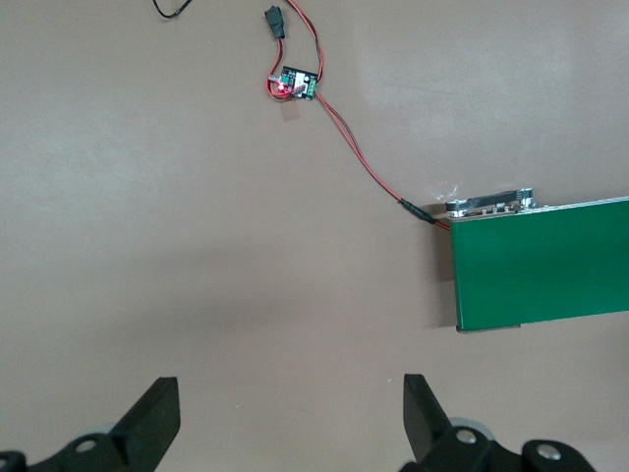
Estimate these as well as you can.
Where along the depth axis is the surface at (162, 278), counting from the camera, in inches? 22.9 in.
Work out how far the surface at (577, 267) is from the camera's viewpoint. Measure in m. 0.488 m.
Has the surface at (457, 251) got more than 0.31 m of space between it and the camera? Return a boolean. True
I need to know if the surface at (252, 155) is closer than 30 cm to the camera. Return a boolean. False
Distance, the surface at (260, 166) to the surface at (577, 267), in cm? 44.5 cm.
